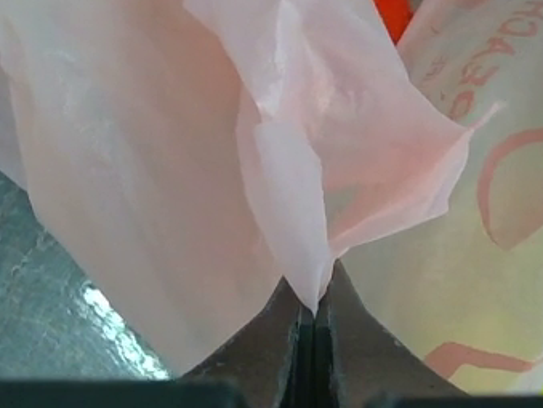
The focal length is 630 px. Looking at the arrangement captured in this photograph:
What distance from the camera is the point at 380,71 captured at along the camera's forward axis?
0.464 ft

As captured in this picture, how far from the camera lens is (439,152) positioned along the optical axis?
0.470 ft

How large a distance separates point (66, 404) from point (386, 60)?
121mm

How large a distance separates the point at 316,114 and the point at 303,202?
0.093 feet

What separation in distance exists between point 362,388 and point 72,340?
0.893 feet

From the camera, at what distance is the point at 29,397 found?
0.035m

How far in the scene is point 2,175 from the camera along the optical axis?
312mm

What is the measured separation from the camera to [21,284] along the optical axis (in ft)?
1.039

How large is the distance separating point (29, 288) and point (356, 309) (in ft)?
0.809

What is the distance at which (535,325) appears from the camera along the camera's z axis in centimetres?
20.6

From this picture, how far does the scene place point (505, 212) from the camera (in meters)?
0.221

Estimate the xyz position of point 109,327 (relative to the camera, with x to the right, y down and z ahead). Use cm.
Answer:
(-8.1, 6.2, 32.5)

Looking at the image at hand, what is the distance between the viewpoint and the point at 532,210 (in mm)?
220

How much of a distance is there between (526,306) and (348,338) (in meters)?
0.136

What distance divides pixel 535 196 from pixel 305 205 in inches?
5.39

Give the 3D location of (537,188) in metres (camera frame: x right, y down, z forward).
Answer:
(0.098, -0.006, 0.223)

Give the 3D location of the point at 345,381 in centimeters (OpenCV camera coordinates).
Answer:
(0.9, 2.2, 7.9)

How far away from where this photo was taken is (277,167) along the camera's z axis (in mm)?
121
